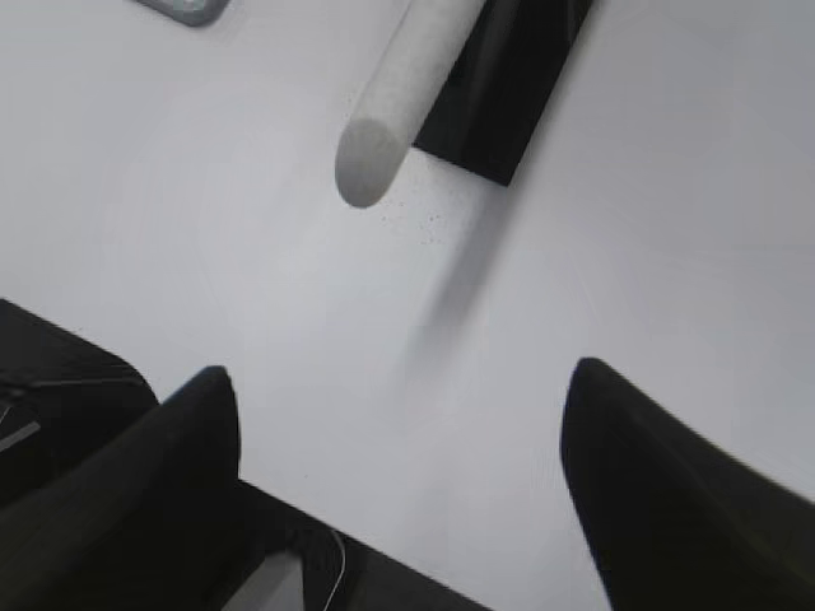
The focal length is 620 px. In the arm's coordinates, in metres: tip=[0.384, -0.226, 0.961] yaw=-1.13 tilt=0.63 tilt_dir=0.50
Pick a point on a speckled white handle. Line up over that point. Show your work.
Speckled white handle: pixel (397, 101)
Going straight down, the gripper lands at: (412, 411)
Offset right in the picture ≈ -0.002 m
Offset up in the picture ≈ 0.084 m
Picture right, in the arm's axes = (cos(yaw), sin(yaw)) = (cos(-1.13), sin(-1.13)) = (0.427, -0.904)
Picture up, in the arm's axes = (-sin(yaw), cos(yaw)) = (0.904, 0.427)
Move = offset right × picture right + offset up × picture up = -0.002 × (0.427, -0.904) + 0.084 × (0.904, 0.427) = (0.075, 0.038) m
New position = tip + move = (0.384, -0.226) + (0.075, 0.038) = (0.459, -0.188) m
Distance to move = √(0.075² + 0.038²) = 0.084 m
Lined up already (within 0.02 m)? 0.084 ≥ 0.02, so no
